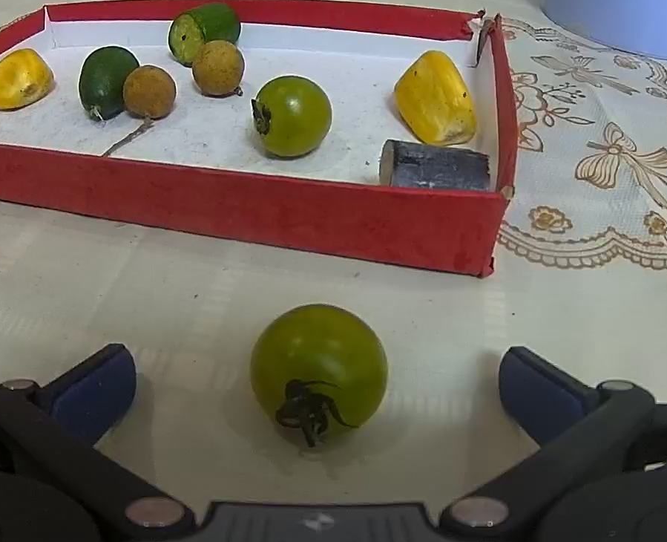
Operator: Give me the range from the camera to pixel (476, 339). Use centimetres. Reply in plain English.
Robot: 17 cm, roughly.
Operator: Which sits closer to the camera, pixel (240, 97) or pixel (360, 463), in this frame? Reply in plain English.
Robot: Looks like pixel (360, 463).
Operator: Depth reading at pixel (126, 341)? Use centimetres. Reply in plain English.
Robot: That's 16 cm.
Operator: Compared with pixel (99, 139), is pixel (291, 268) closer to the camera?
Robot: yes
